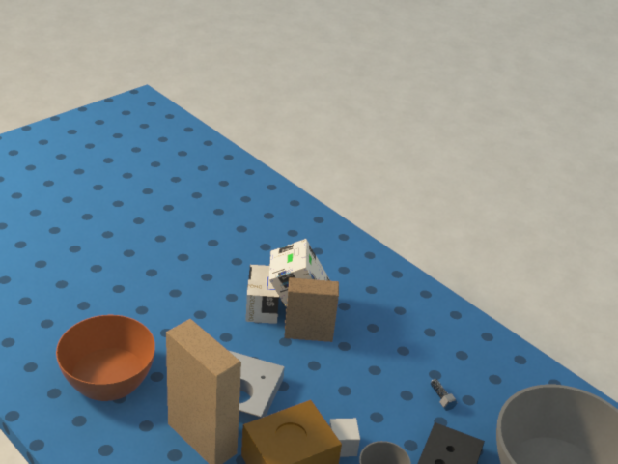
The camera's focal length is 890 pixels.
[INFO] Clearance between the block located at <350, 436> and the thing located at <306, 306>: 13.5 cm
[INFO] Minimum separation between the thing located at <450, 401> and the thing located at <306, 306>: 12.3 cm
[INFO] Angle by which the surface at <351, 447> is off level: 90°
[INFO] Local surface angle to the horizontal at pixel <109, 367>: 0°
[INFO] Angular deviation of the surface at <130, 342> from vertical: 25°
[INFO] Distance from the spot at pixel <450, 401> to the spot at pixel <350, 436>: 12.9 cm
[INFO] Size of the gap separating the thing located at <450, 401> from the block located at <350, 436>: 10.5 cm
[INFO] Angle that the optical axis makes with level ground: 38°
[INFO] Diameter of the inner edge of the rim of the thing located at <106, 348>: 10.0 cm
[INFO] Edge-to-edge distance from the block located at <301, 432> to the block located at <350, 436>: 0.5 cm
